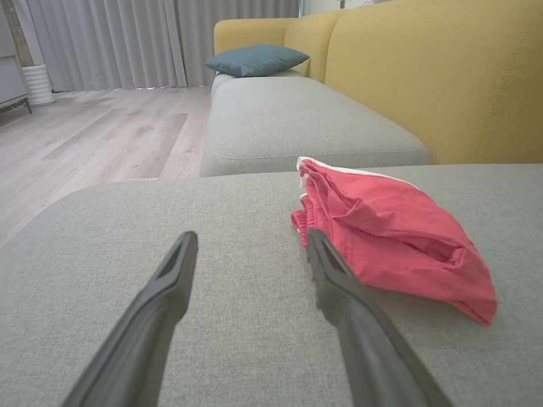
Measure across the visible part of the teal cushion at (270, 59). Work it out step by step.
Real size ~ 64.5 cm
Endpoints: (205, 62), (307, 58)
Size in the image = sqrt((307 - 205)**2 + (62 - 58)**2) = 102 px
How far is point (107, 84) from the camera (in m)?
3.421
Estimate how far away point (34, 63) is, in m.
2.723
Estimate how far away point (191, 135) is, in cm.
182.1
